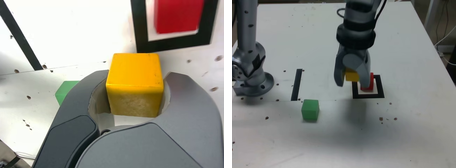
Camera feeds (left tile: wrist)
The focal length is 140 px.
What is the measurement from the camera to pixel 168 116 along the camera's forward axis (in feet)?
0.21

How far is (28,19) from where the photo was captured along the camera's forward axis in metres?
0.20

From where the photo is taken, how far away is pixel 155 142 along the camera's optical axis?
55mm

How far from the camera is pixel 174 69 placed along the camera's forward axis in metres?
0.21

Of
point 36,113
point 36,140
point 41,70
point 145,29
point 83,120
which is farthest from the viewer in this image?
point 36,140

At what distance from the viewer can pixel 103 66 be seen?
8.90 inches

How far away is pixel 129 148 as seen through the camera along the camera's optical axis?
0.05 meters

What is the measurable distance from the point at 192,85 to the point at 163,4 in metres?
0.09

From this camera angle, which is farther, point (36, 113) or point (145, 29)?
point (36, 113)

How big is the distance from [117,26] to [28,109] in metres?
0.29

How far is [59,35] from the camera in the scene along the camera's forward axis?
206 millimetres

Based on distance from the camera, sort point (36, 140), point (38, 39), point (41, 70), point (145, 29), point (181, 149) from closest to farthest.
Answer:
point (181, 149) < point (145, 29) < point (38, 39) < point (41, 70) < point (36, 140)

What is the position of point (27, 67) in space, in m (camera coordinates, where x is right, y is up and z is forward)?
(-0.156, 0.031, 0.251)

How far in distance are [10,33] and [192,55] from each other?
279 mm

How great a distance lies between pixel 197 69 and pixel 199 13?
0.10 meters

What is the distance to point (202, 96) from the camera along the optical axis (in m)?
0.07

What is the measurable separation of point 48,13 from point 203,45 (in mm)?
218

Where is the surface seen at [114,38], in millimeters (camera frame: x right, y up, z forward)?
(5, 66, 196)

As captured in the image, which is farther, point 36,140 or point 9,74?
point 36,140

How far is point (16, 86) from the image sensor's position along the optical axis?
0.29 m

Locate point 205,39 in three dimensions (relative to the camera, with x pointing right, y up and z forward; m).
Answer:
(0.125, 0.059, 0.179)

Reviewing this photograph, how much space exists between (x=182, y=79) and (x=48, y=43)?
203 mm

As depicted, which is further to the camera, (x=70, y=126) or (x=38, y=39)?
(x=38, y=39)
